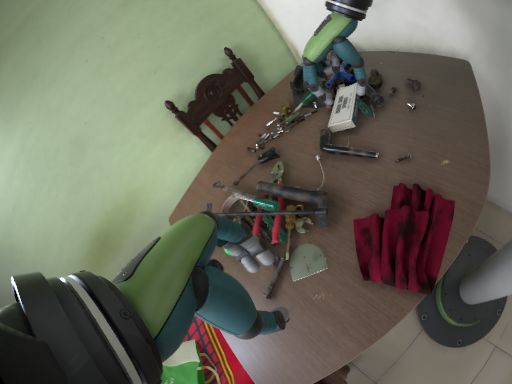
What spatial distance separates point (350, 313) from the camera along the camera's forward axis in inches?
10.22

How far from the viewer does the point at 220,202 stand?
23.69 inches

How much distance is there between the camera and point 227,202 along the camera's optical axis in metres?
0.553

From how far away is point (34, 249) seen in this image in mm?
547

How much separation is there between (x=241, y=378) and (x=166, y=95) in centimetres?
113.3

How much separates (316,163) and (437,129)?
313 millimetres

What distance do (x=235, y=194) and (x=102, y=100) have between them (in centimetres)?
66.2

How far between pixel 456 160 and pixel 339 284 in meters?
0.336

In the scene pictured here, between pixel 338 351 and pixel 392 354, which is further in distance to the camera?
pixel 392 354

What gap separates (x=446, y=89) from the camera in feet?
1.088

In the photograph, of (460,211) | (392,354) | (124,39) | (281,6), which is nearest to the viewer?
(460,211)

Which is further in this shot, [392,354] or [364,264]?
[392,354]

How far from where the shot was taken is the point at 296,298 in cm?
32.6

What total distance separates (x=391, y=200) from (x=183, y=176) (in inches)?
33.34

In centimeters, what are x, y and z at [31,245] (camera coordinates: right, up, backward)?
(-109.2, -26.0, -53.3)

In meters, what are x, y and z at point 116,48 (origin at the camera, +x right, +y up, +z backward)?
(-0.549, 0.564, -0.530)

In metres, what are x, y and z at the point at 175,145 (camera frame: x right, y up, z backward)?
(-0.357, 0.206, -0.844)

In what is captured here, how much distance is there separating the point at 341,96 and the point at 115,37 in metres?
0.865

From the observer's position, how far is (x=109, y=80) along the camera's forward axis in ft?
1.881

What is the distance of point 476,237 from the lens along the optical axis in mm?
558

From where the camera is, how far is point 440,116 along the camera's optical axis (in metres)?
0.319

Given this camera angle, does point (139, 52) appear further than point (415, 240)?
Yes

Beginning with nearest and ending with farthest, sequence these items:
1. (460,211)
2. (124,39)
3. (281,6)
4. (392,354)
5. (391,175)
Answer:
(460,211) < (391,175) < (124,39) < (392,354) < (281,6)
